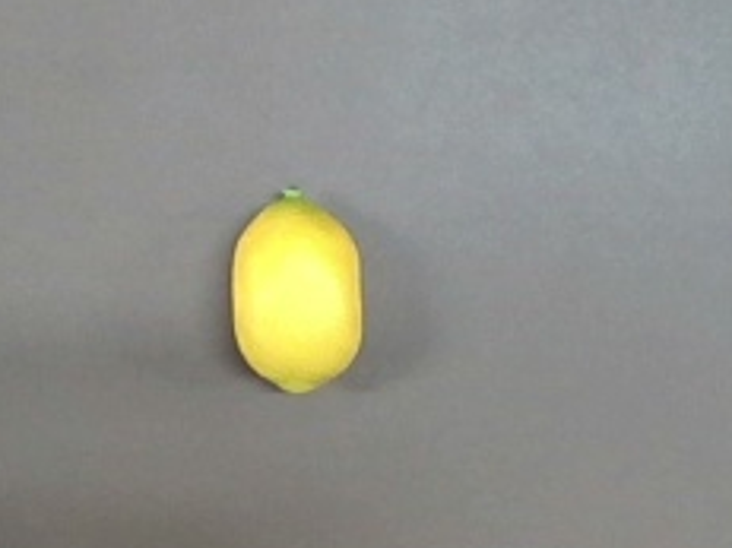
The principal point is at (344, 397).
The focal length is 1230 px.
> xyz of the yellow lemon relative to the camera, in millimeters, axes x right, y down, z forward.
[-21, -55, 543]
